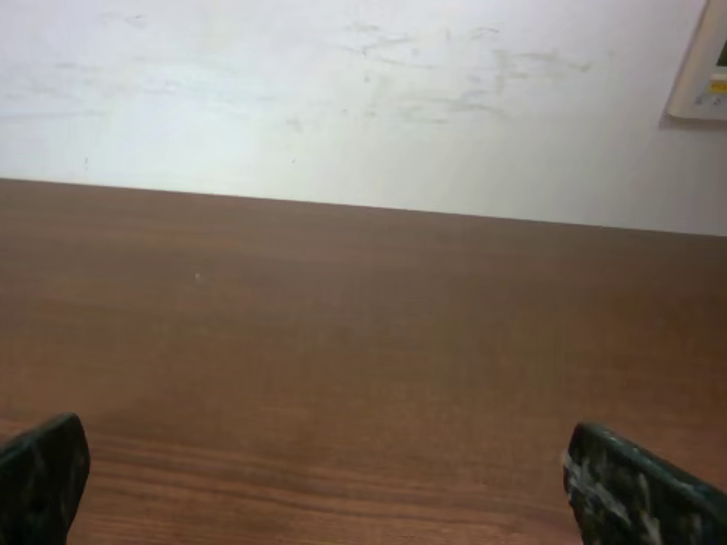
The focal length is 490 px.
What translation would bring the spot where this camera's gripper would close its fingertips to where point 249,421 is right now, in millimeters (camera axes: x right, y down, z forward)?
(-67, 61, 215)

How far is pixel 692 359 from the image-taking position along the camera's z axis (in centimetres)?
41.5

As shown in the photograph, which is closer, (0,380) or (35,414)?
(35,414)

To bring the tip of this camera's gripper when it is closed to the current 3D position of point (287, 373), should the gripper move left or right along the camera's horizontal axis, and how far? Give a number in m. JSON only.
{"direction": "left", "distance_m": 0.049}

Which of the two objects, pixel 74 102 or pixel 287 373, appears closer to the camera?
pixel 287 373

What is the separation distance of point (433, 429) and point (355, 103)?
1.261 feet

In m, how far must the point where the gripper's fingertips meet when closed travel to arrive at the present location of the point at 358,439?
0.224

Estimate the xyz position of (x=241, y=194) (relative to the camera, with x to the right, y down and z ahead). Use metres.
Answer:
(-0.156, -0.099, 0.617)

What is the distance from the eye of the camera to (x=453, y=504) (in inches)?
10.86

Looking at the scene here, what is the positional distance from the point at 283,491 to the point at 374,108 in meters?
0.431

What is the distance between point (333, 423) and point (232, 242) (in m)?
0.263

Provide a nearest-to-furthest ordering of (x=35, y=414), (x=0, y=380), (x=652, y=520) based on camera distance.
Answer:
1. (x=652, y=520)
2. (x=35, y=414)
3. (x=0, y=380)

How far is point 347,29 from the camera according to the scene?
52.3 centimetres

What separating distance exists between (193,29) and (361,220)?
0.282 metres

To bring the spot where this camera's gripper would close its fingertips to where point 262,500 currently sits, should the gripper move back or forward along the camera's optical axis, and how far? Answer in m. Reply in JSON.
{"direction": "forward", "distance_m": 0.170}

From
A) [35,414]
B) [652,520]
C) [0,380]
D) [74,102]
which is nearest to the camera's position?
[652,520]

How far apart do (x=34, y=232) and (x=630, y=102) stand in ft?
2.175

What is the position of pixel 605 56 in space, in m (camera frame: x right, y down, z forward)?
(0.257, -0.230, 0.538)

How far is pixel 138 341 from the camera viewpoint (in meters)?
0.365

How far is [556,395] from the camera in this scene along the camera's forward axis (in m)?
0.362

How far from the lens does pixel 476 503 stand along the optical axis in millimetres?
278

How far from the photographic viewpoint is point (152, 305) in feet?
1.336

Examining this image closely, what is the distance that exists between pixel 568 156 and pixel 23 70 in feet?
2.121

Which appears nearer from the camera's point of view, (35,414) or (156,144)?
(35,414)

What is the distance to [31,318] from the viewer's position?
0.375 m

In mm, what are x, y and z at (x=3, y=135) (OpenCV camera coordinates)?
(-449, -171, 579)

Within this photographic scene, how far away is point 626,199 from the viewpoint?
0.619m
